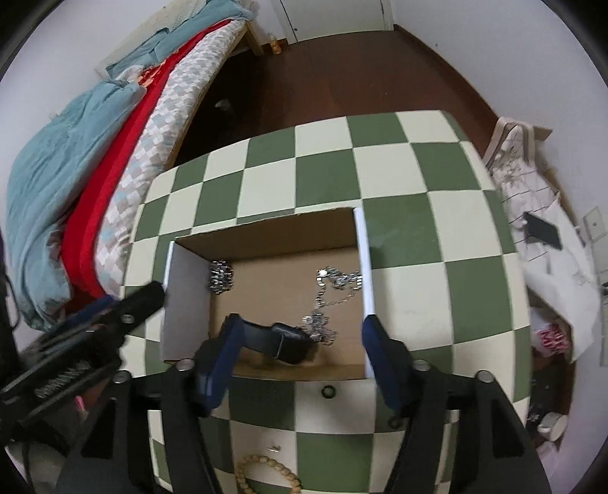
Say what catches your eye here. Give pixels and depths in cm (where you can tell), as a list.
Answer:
- silver necklace (334, 289)
- small dark ring (328, 391)
- wooden bead bracelet (266, 475)
- open cardboard box (266, 232): 19.5 cm
- silver mesh bracelet (220, 276)
- green-and-cream checkered table (380, 160): 24.8 cm

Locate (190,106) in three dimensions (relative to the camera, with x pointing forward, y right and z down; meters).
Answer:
(0.536, -0.339, -0.457)

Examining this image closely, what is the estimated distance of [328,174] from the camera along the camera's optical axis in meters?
0.260

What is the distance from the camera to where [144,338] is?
0.262 meters

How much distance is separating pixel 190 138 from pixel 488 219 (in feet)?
4.731

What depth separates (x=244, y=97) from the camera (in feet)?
3.751

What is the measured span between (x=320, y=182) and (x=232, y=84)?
1620mm

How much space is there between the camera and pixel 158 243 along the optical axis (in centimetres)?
30.6

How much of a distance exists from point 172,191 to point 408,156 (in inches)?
14.05

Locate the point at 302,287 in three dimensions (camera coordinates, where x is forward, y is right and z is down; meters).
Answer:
(0.225, 0.000, 0.028)

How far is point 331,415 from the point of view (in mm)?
178

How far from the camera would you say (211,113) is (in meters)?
1.185

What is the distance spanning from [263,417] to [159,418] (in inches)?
6.65

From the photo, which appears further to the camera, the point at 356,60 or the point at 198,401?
the point at 356,60

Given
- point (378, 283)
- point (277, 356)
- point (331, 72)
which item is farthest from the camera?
point (331, 72)

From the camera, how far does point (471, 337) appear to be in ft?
0.541

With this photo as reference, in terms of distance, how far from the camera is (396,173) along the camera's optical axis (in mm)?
237

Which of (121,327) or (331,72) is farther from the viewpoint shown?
(331,72)
